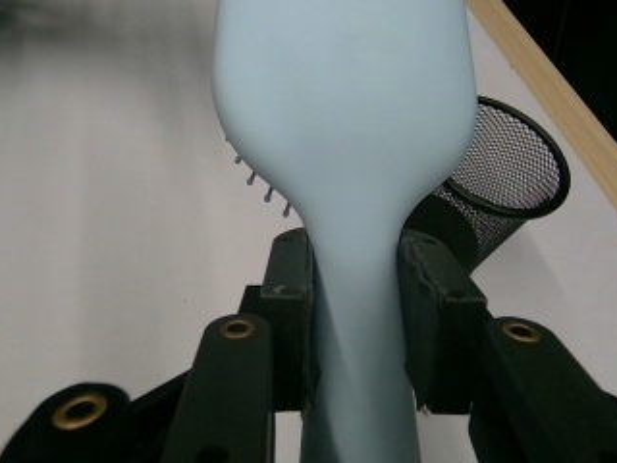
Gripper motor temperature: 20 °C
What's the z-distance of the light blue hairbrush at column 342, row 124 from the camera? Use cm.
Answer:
8.3
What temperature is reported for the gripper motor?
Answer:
20 °C
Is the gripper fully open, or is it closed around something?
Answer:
Closed around an object
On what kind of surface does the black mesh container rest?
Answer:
A white tabletop
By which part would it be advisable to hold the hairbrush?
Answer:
By its handle
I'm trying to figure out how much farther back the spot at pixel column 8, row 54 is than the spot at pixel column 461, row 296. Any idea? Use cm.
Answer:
26.8
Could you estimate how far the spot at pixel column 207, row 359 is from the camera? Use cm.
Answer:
6.0
